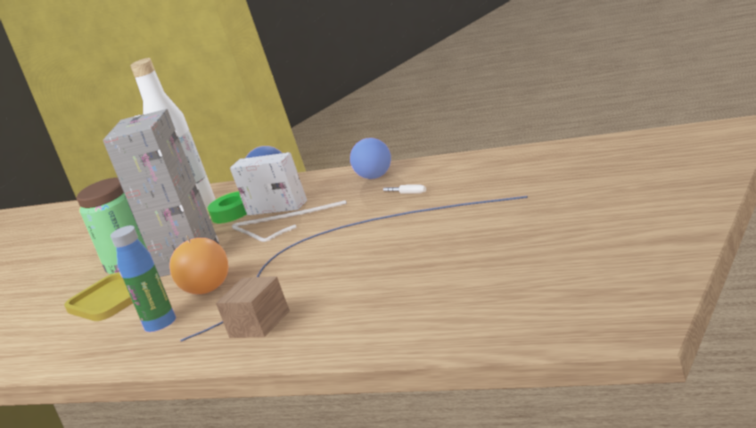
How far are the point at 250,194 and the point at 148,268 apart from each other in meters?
0.304

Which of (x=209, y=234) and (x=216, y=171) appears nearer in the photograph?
(x=209, y=234)

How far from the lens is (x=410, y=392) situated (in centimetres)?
314.4

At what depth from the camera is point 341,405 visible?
3.189 m

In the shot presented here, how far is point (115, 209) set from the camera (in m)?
1.879

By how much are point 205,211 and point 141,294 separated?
227mm

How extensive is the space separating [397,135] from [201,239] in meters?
3.031

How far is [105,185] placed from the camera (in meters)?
1.904

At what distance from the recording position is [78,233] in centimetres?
213.6

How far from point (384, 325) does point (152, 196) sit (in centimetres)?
43.5

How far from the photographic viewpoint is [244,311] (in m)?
1.594

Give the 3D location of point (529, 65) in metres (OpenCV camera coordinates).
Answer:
(0.541, -0.532, 5.018)

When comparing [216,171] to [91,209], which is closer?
[91,209]

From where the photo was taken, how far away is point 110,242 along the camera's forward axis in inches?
74.49

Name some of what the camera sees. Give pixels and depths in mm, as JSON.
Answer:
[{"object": "box", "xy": [268, 184], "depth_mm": 1937}]

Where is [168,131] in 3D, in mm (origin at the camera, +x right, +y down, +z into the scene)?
(-273, -107, 1823)

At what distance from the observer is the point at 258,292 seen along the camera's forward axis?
1.600 metres
